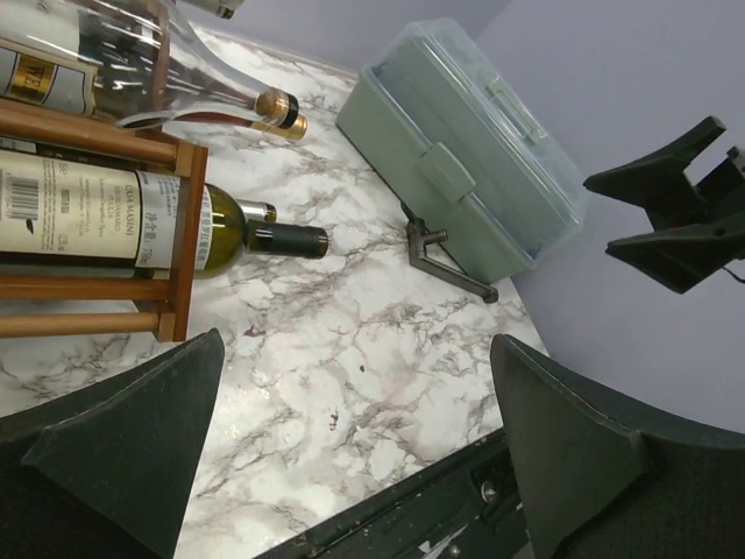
Would a small leftward step of the gripper, as seen by the wrist camera, shrink its side-to-side gap to the wine bottle at pixel column 55, row 61?
Yes.
Gust hitting the wine rack at pixel column 161, row 299 on its centre-facing side: would it move left or right in the photo?
Left.
